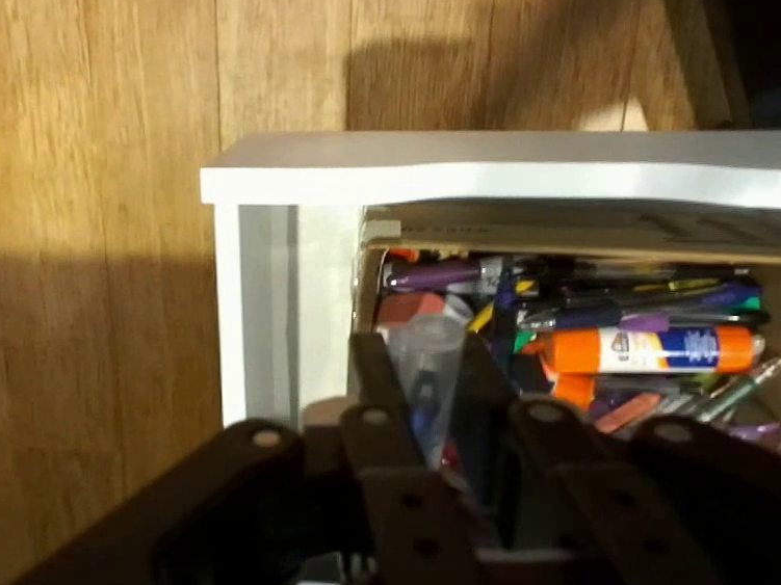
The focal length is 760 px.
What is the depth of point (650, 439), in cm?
11.8
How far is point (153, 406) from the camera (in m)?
0.924
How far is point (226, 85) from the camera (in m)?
0.788
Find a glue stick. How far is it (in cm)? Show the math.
Pixel: (719, 349)
Opposite edges: (544, 349), (762, 349)
Apparent span = 762 - 544 = 218 px
Actual span: about 11.8 cm
Distance from the camera = focal length * actual span / apparent span = 760 * 11.8 / 218 = 41.1 cm
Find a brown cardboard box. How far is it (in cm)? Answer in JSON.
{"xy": [765, 240], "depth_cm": 37.9}
